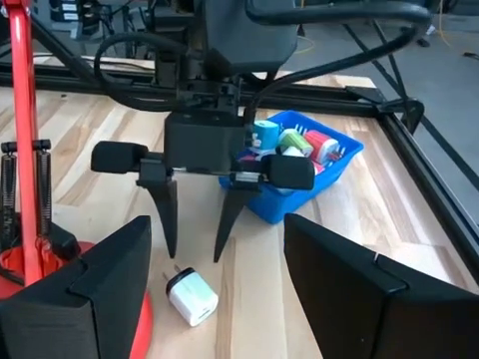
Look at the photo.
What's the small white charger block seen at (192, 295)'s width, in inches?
1.6 in
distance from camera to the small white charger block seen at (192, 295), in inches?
10.4 in
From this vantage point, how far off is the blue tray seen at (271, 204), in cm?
34.6 cm
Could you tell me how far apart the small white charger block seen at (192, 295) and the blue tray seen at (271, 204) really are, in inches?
5.4 in
